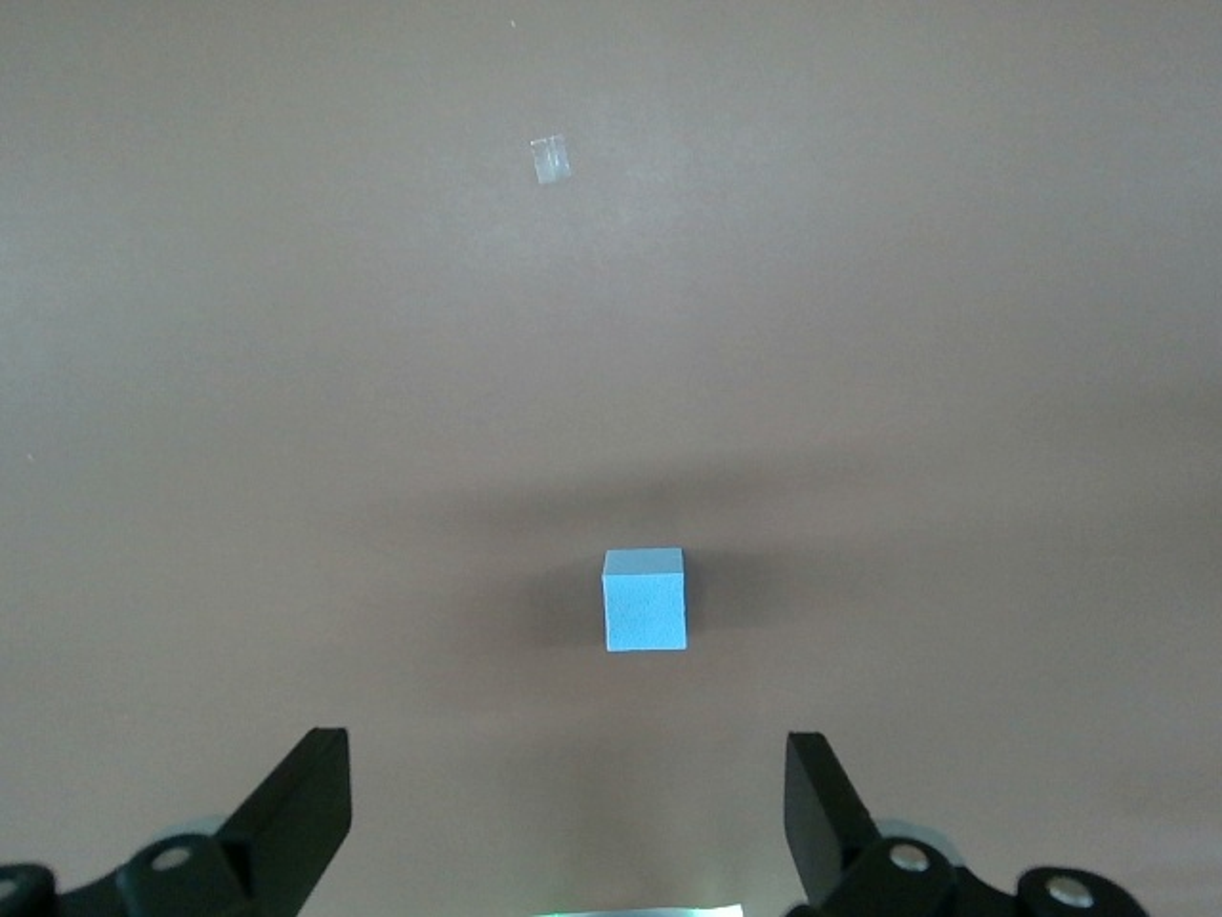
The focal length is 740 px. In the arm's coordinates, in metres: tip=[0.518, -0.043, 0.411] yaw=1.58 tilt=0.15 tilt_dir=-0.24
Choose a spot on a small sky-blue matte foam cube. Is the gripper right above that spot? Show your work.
Small sky-blue matte foam cube: at (642, 577)
Spot straight below the gripper: (622, 422)
Gap right in the image ≈ 0.014 m
Gap up in the image ≈ -0.101 m
Image right, in the arm's axes = (cos(yaw), sin(yaw)) = (cos(1.58), sin(1.58)) = (-0.009, 1.000)
Image up, in the arm's axes = (-sin(yaw), cos(yaw)) = (-1.000, -0.009)
Move = gap right × image right + gap up × image up = 0.014 × (-0.009, 1.000) + (-0.101) × (-1.000, -0.009) = (0.101, 0.015) m
Target = tip + move = (0.518, -0.043) + (0.101, 0.015) = (0.619, -0.028) m
Distance to move = √(0.101² + 0.015²) = 0.102 m
Lined up (within 0.02 m)? 0.102 ≥ 0.02, so no
